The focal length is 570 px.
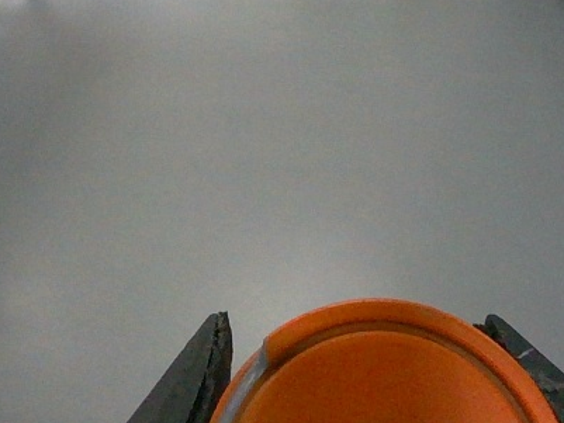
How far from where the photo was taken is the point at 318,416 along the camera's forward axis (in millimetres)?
70

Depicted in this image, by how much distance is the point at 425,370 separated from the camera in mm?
72

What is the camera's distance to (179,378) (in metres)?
0.078

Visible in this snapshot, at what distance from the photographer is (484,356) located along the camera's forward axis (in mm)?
73

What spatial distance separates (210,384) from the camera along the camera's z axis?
77 millimetres

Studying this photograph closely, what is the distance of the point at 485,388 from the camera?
0.234 ft

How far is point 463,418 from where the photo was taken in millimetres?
70

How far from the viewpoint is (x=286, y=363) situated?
0.073 metres
